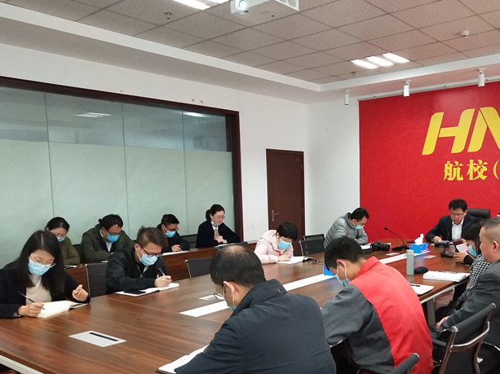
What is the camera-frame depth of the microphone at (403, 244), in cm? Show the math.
Edges: (387, 227), (396, 251)
True span across the view ≈ 25.1 cm
Span in the image = sqrt((396 - 387)^2 + (251 - 227)^2) = 26 px
Focal length ≈ 570 px
Distance = focal length * true span / span in the image = 570 * 25.1 / 26 = 550.3 cm
